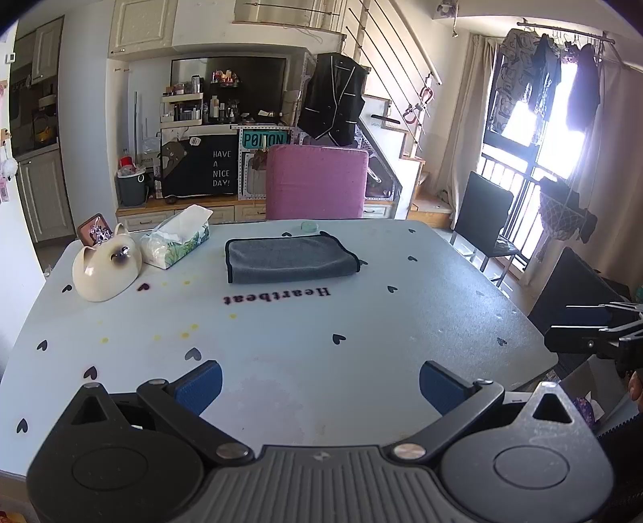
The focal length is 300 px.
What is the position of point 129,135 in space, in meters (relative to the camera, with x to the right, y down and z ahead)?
(-1.596, -1.309, 1.867)

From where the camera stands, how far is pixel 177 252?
2.053 feet

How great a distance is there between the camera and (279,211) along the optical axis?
204.3 cm

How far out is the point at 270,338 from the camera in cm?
50.7

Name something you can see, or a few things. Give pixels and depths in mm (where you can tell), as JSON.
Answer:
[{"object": "tissue box", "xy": [177, 237], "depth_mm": 618}, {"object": "pink chair", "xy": [317, 182], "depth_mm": 2033}, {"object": "cream cat-shaped ceramic", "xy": [106, 267], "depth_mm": 484}, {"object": "grey towel", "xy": [289, 259], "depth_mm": 694}, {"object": "small glass dish", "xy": [310, 226]}, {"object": "light blue table", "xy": [321, 342], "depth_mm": 517}]

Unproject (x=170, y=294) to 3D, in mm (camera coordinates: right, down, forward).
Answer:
(-306, 3, 556)

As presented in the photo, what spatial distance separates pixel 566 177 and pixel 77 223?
13.446 ft

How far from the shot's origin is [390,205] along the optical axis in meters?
2.640

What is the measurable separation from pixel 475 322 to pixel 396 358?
24.3cm

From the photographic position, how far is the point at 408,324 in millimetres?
581

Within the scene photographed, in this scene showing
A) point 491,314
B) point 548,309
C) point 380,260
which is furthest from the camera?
point 548,309

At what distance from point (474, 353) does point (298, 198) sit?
176.4 cm

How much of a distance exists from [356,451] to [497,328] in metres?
0.676

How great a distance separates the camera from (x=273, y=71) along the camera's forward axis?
1.949 metres

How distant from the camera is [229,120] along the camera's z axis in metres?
1.872

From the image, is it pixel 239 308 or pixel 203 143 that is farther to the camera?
pixel 203 143

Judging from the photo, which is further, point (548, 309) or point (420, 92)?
point (420, 92)

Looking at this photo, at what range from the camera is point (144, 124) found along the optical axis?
1915 mm
